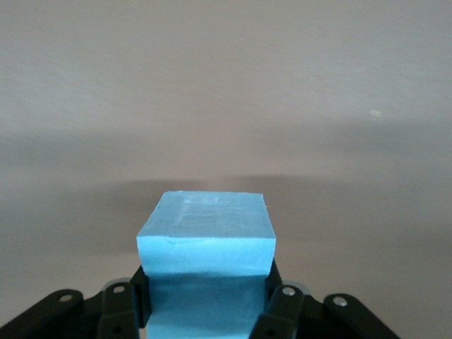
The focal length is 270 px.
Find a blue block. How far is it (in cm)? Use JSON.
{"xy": [207, 243], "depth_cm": 11.6}
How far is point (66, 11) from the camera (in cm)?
22.6
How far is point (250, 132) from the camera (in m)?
0.251
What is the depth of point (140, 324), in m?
0.121
